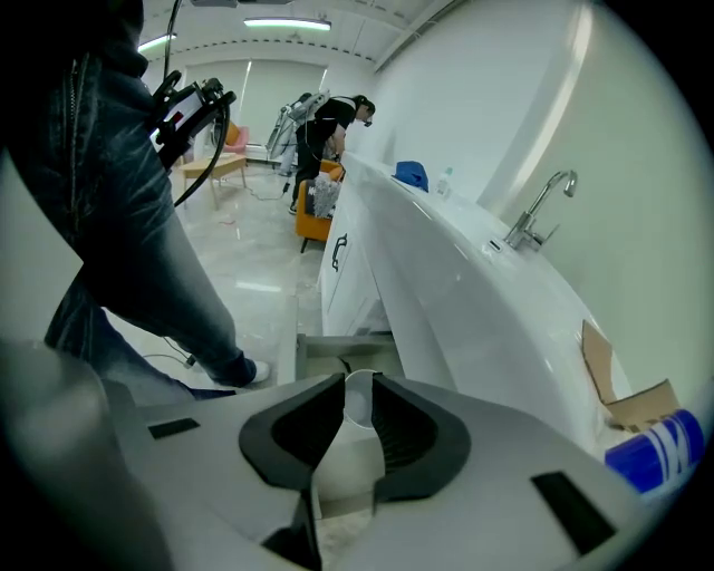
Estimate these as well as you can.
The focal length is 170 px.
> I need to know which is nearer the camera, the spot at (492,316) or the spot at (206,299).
The spot at (492,316)
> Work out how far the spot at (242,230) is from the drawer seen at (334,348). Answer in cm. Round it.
148 centimetres
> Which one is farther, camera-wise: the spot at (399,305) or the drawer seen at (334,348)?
The drawer seen at (334,348)
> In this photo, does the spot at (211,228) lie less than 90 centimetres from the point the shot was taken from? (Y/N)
N
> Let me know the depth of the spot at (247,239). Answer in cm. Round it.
117 centimetres
